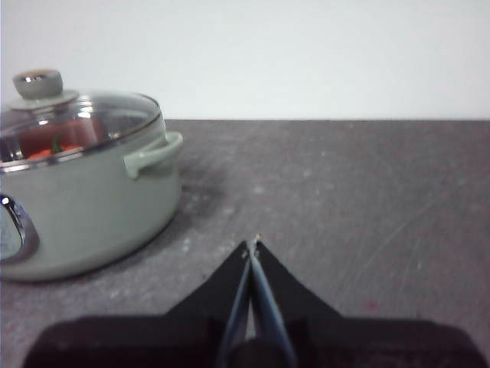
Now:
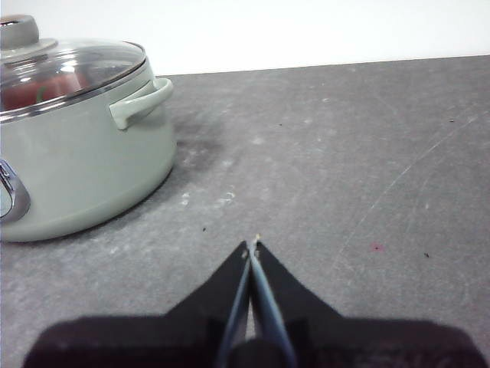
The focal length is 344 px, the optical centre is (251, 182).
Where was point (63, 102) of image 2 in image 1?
[81, 153]
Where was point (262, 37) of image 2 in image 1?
[267, 91]
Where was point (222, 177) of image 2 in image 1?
[223, 225]
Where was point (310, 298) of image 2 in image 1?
on the gripper
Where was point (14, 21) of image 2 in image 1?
[41, 75]
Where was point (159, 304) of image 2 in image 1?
hidden
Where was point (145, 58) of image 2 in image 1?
[159, 113]
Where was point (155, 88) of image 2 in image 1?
[167, 141]
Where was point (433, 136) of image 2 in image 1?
[426, 195]
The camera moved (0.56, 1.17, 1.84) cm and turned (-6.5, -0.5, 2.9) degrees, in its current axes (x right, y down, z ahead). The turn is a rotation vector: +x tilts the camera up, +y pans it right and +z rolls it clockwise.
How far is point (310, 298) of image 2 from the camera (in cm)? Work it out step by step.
In image 1: it moves with the camera, so can't triangulate
Depth ≈ 8.8 cm
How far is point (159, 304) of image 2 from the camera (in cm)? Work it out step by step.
In image 1: hidden, so can't triangulate
Depth ≈ 27.0 cm
